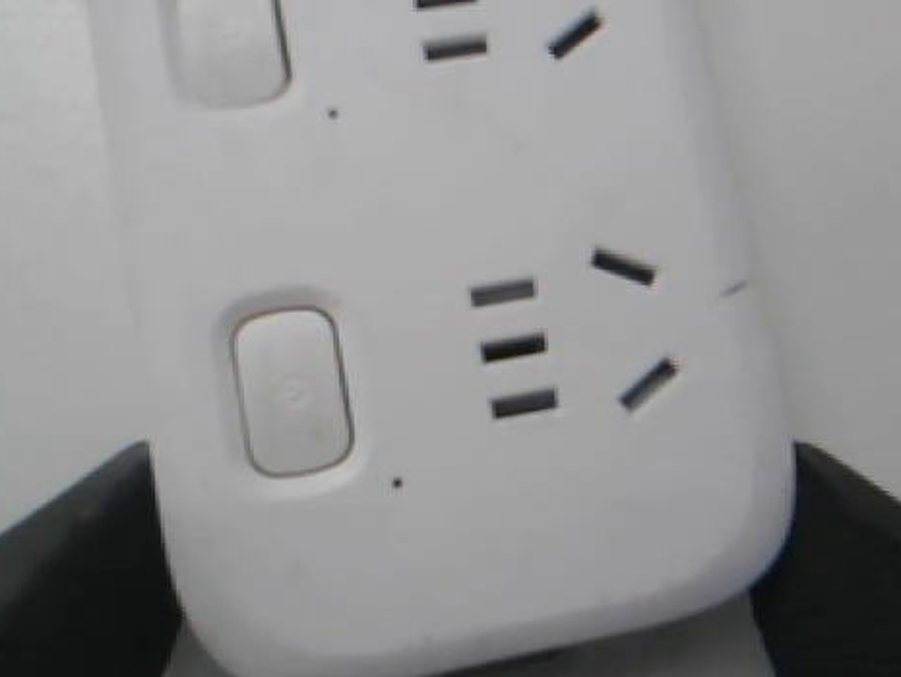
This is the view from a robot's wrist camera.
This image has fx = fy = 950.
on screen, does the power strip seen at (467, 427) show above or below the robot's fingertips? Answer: The power strip seen at (467, 427) appears above the robot's fingertips in the camera image.
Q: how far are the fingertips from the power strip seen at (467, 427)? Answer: Something like 2.7 cm.
